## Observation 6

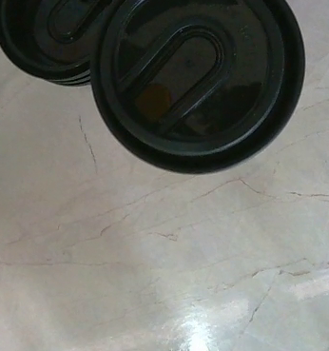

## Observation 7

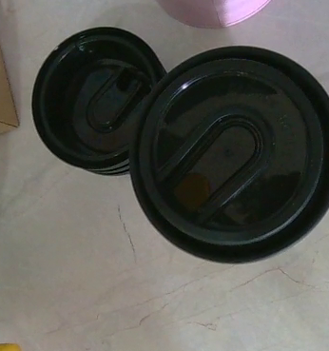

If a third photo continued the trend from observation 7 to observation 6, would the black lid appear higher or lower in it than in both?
Higher.

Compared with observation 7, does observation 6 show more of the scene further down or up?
Down.

